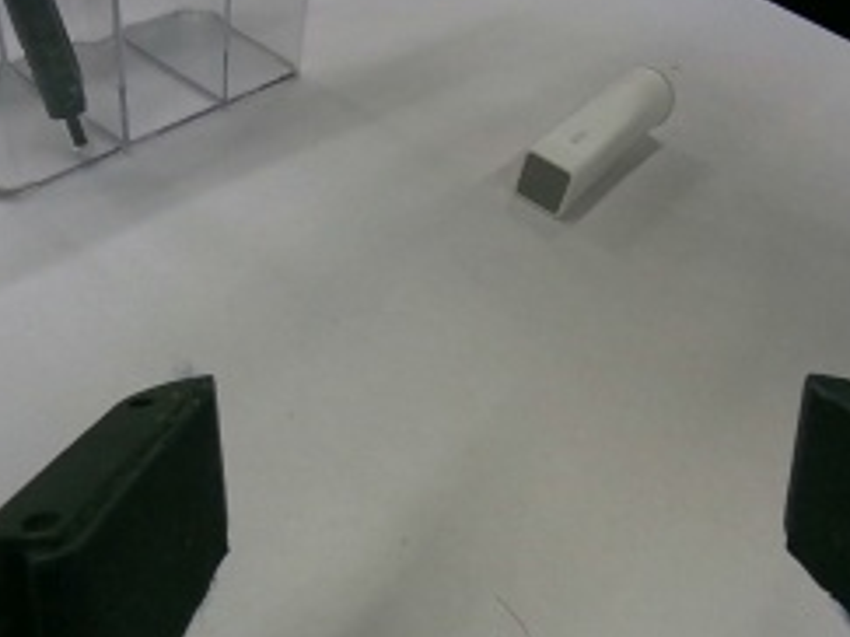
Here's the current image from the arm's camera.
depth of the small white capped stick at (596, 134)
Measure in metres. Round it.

Around 0.26 m.

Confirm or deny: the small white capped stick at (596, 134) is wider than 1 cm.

Yep.

